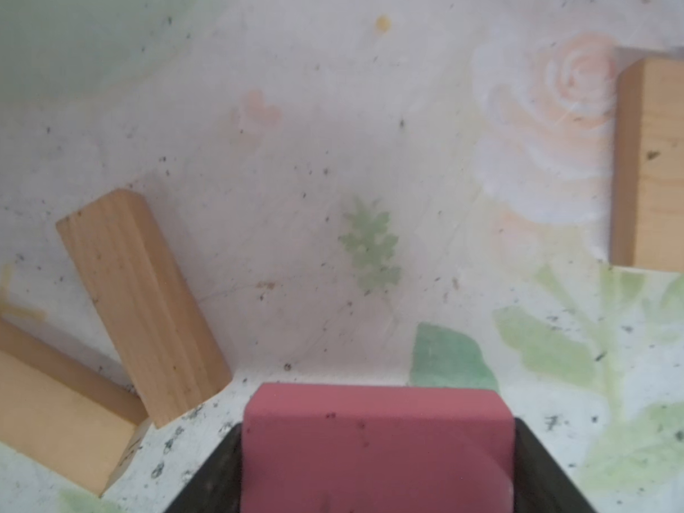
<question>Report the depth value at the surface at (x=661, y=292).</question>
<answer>Approximately 0.143 m</answer>
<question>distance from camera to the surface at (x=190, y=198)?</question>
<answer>Approximately 0.152 m</answer>
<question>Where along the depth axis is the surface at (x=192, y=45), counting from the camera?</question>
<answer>Approximately 0.151 m</answer>
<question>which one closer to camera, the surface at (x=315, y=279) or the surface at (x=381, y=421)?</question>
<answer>The surface at (x=381, y=421)</answer>
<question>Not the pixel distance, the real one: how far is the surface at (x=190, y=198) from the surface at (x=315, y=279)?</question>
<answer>Approximately 0.056 m</answer>
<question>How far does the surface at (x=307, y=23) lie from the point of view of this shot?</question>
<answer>Approximately 0.149 m</answer>
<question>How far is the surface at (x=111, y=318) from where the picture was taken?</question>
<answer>Approximately 0.139 m</answer>
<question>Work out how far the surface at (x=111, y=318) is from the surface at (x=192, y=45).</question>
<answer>Approximately 0.100 m</answer>
